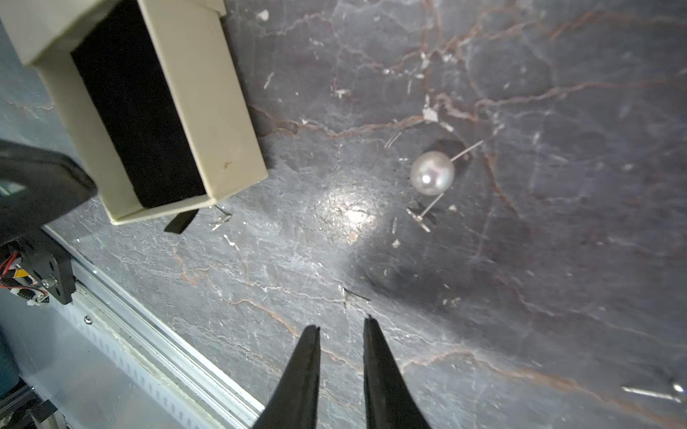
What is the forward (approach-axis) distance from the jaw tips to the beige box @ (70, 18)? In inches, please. The beige box @ (70, 18): 1.9 in.
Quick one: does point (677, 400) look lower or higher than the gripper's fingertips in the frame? In the frame, point (677, 400) appears lower than the gripper's fingertips.
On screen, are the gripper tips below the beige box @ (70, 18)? Yes.
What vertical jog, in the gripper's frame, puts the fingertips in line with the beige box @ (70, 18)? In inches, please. The gripper should go 4.2 in up.
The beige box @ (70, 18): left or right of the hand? That's left.
